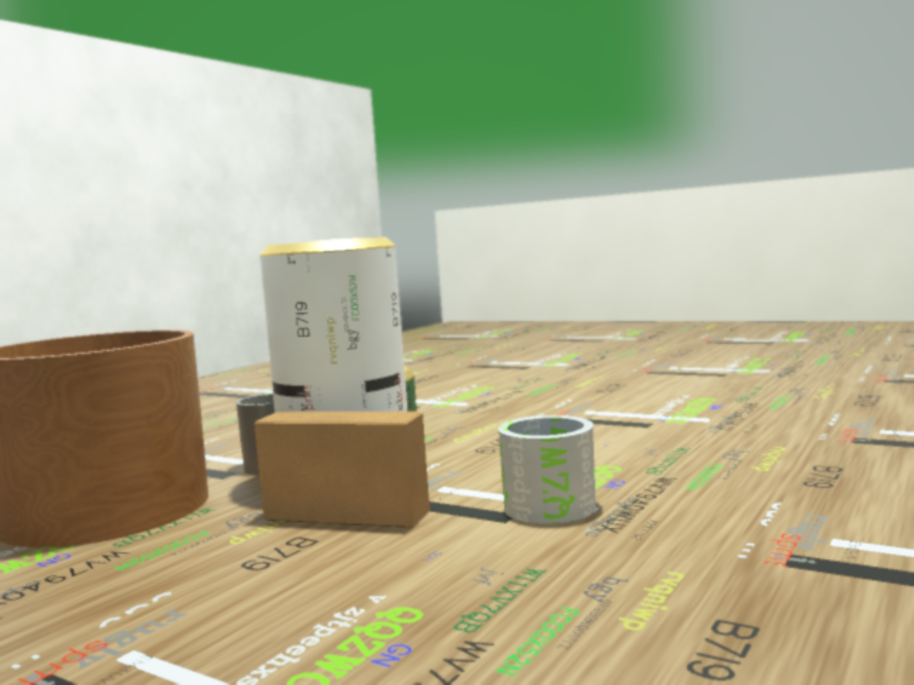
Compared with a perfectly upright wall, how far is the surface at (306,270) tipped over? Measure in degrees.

0

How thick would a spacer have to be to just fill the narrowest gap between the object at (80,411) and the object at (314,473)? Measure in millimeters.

41

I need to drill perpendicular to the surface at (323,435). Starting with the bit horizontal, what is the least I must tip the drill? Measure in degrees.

0

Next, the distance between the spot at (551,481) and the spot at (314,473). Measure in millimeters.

102

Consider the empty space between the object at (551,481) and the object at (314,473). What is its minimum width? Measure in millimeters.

32

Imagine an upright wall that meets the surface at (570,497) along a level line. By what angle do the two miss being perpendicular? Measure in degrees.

89

